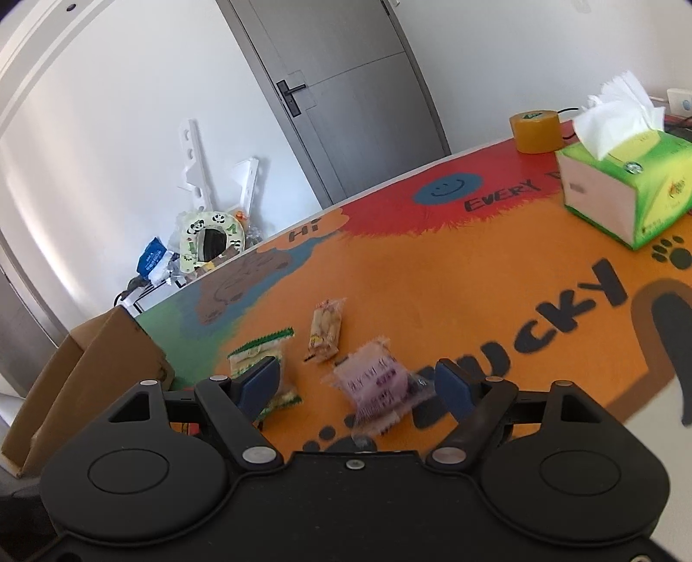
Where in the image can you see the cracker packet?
[255,356]

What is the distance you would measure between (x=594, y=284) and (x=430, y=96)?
183.3 cm

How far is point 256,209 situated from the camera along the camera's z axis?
6.071ft

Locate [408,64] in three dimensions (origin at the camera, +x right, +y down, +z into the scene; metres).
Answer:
(0.305, -1.274, 1.533)

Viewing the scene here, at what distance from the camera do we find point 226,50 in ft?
4.407

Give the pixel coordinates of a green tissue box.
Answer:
(626, 182)

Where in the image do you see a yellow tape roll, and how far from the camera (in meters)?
(536,131), 0.361 meters

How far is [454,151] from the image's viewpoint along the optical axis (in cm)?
175.2

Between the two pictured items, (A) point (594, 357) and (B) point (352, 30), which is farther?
(B) point (352, 30)

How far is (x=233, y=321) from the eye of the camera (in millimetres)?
348

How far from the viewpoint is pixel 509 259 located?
23.8 centimetres

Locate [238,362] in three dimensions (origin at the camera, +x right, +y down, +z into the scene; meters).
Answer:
(-0.092, 0.061, 0.238)

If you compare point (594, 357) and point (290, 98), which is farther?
point (290, 98)

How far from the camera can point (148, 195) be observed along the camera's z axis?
1.678 m

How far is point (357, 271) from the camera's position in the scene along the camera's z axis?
0.320 meters

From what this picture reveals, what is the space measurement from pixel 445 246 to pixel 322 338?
0.472 ft

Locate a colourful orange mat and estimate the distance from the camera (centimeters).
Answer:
[454,302], 22.8 centimeters

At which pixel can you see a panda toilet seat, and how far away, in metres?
[203,246], 1.605 metres

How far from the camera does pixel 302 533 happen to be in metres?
0.038

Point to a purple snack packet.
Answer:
[378, 384]

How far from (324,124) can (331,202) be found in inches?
18.69

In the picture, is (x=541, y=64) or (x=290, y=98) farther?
(x=290, y=98)

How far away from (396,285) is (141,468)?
0.245 m
